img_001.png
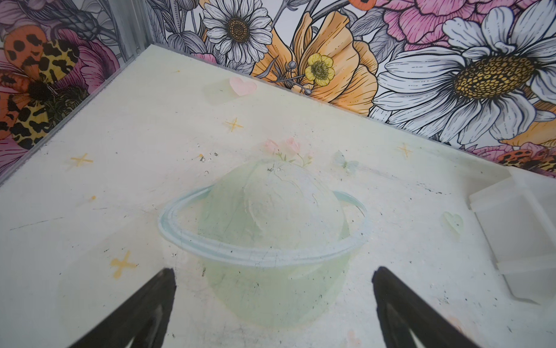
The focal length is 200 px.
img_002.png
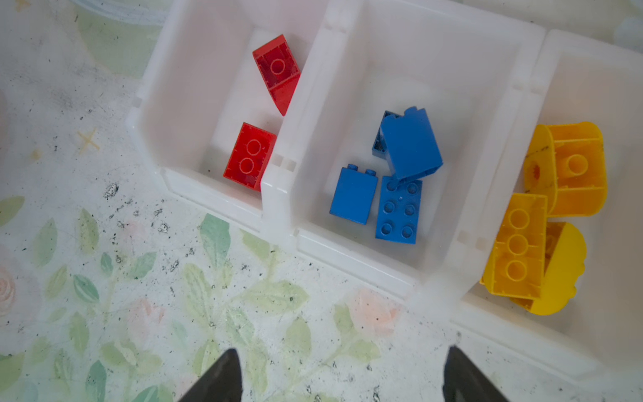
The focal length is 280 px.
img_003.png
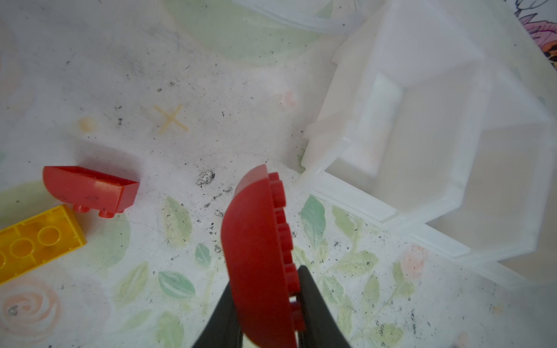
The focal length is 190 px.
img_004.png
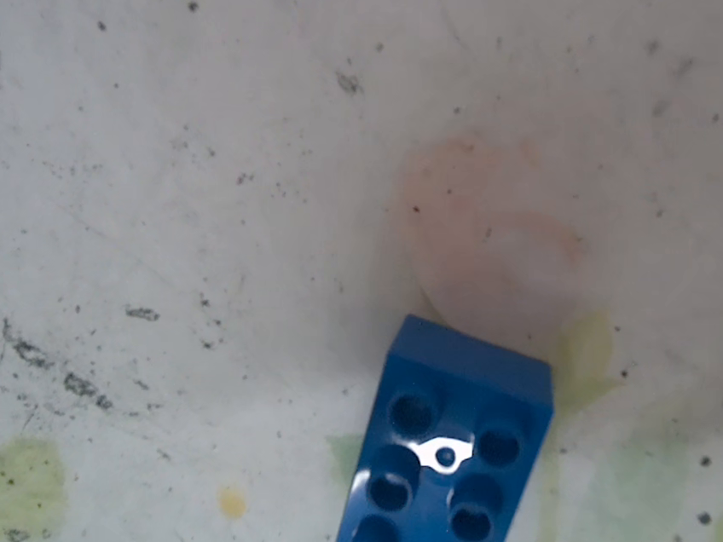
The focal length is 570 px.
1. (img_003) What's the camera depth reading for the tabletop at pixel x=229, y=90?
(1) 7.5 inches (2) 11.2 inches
(1)
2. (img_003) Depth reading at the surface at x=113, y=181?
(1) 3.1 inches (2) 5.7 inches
(2)
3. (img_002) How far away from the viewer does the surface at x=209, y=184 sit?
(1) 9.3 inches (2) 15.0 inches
(1)
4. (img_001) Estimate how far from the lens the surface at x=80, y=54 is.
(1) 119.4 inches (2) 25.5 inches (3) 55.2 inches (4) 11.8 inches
(4)
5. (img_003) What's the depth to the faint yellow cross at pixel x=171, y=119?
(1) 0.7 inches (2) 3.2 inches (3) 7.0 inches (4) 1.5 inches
(3)
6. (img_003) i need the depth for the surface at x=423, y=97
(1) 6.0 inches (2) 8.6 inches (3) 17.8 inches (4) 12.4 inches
(2)
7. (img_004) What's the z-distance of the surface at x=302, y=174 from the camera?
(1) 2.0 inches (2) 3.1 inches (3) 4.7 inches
(3)
